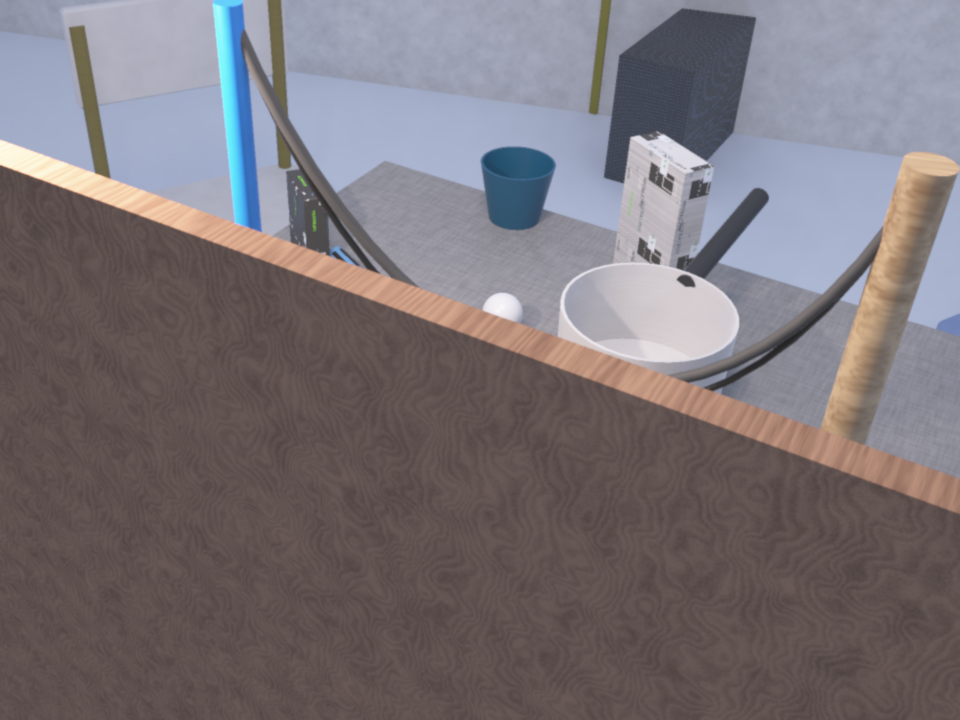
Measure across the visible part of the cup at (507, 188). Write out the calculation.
True size ≈ 7.6 cm
Opposite edges: (485, 188), (548, 188)
Apparent size = 548 - 485 = 63 px
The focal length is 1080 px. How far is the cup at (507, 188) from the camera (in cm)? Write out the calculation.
Distance = focal length * true size / apparent size = 1080 * 7.6 / 63 = 130.3 cm
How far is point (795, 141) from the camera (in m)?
3.647
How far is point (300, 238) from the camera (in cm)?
122.6
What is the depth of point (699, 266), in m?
1.093
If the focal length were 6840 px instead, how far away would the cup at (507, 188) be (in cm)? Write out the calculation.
Distance = focal length * true size / apparent size = 6840 * 7.6 / 63 = 825.1 cm
